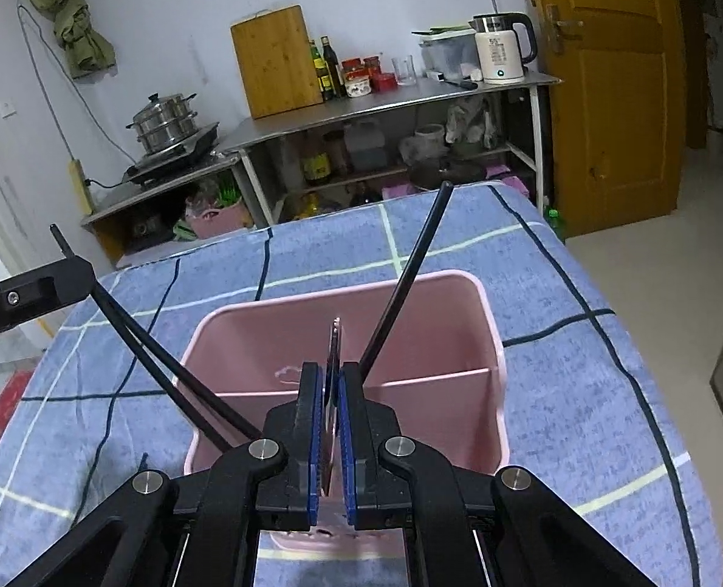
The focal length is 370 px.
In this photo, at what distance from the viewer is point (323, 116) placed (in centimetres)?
113.0

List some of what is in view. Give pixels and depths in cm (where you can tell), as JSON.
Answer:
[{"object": "thin flat metal utensil", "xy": [332, 354]}, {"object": "blue checked tablecloth", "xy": [603, 360], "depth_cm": 25.3}, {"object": "pink plastic divided utensil bin", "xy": [425, 323], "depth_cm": 19.1}, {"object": "thin black chopstick", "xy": [405, 274]}]

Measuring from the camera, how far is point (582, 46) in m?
0.957

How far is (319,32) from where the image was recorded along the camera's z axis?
1.240m

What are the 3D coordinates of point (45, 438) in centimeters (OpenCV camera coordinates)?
(-38.2, 18.6, 31.2)

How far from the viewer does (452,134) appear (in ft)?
4.551

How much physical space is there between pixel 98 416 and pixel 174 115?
1209mm

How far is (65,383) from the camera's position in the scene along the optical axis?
1.263ft

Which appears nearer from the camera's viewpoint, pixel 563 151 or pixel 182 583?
pixel 182 583

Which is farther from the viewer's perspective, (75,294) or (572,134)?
(572,134)

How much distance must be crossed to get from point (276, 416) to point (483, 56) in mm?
1263

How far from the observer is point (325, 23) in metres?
1.218

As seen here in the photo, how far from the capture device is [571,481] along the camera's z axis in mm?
195

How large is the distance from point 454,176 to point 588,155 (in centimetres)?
60.3

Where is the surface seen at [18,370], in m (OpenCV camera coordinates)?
(-2.150, 0.521, 1.584)

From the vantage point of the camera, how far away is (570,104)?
1105 millimetres

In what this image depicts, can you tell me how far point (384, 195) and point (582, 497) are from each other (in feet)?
4.502

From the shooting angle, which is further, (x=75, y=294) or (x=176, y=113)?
(x=176, y=113)
